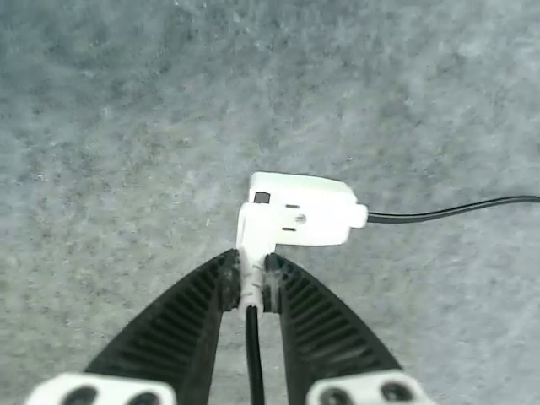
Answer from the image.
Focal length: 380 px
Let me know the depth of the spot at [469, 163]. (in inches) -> 7.4 inches
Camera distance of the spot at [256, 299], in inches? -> 4.9 inches
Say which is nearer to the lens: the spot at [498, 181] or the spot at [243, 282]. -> the spot at [243, 282]
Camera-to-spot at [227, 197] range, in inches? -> 7.5 inches
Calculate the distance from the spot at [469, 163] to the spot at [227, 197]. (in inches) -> 4.8 inches
